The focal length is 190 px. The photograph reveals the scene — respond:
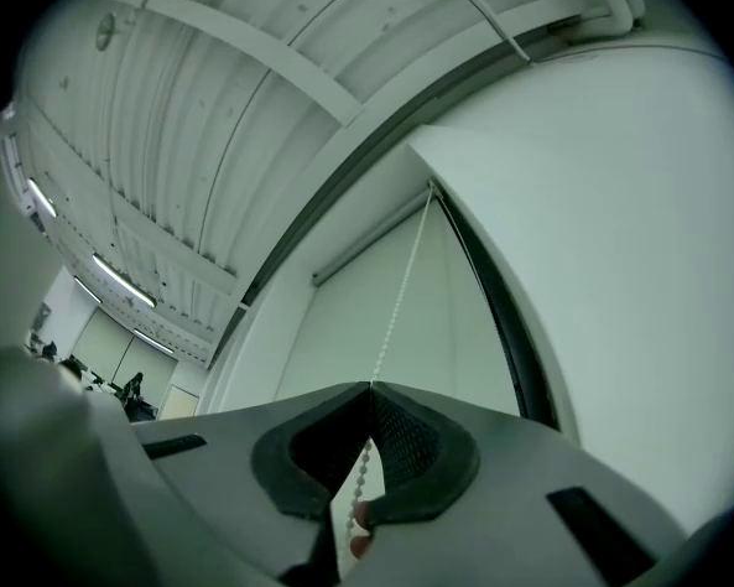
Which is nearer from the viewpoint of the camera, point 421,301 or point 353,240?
point 421,301

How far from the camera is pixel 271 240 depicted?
3.339ft

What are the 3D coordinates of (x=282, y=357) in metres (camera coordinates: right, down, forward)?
(-0.345, 0.260, 0.713)

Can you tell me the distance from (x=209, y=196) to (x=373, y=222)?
1183mm

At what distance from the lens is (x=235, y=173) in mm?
885

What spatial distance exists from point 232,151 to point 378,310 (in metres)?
1.193

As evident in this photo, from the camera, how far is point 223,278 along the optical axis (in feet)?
4.934

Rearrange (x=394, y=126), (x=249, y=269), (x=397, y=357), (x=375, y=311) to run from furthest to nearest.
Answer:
(x=249, y=269)
(x=394, y=126)
(x=375, y=311)
(x=397, y=357)

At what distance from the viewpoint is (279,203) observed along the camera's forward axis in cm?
102.8

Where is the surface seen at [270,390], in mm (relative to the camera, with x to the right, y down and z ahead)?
(-361, 362, 614)

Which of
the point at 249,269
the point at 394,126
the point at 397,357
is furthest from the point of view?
the point at 249,269

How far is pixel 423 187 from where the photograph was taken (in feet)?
2.038

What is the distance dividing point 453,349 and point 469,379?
0.203 ft

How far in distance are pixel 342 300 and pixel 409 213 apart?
0.421 meters

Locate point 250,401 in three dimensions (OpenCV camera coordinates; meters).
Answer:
(-0.407, 0.376, 0.544)

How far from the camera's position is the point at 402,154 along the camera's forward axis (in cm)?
55.6

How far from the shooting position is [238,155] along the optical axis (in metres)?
0.801

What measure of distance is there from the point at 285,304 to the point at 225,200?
2.955ft

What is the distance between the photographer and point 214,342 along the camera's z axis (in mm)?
2627

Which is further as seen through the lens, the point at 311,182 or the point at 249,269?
the point at 249,269

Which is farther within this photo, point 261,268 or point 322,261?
point 261,268

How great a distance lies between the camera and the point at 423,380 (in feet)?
1.038

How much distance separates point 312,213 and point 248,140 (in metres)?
0.562
